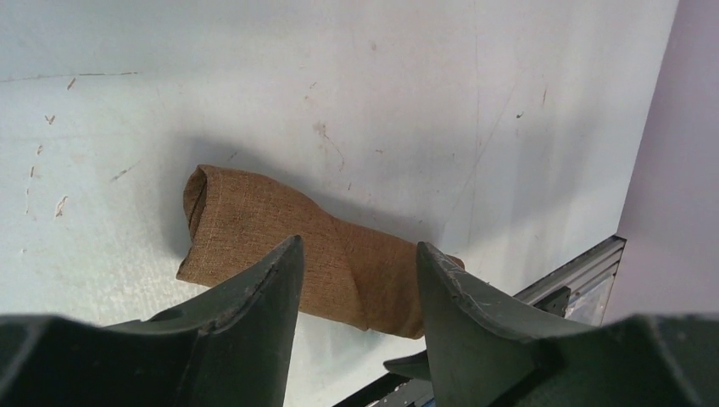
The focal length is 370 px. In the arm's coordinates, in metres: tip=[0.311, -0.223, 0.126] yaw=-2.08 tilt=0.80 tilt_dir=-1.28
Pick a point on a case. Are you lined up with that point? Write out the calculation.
Case: pixel (255, 224)
Where the gripper would land if it went straight down: (267, 191)
Offset right in the image ≈ -0.012 m
Offset up in the image ≈ -0.018 m
Image right, in the arm's axes = (cos(yaw), sin(yaw)) = (cos(-2.08), sin(-2.08)) = (-0.487, -0.873)
Image up, in the arm's axes = (-sin(yaw), cos(yaw)) = (0.873, -0.487)
Move = offset right * image right + offset up * image up = -0.012 * (-0.487, -0.873) + (-0.018) * (0.873, -0.487) = (-0.010, 0.019) m
New position = tip + move = (0.311, -0.223) + (-0.010, 0.019) = (0.301, -0.204) m
Distance to move = sqrt((-0.010)^2 + 0.019^2) = 0.021 m
Lined up (within 0.02 m)? 0.021 >= 0.02, so no
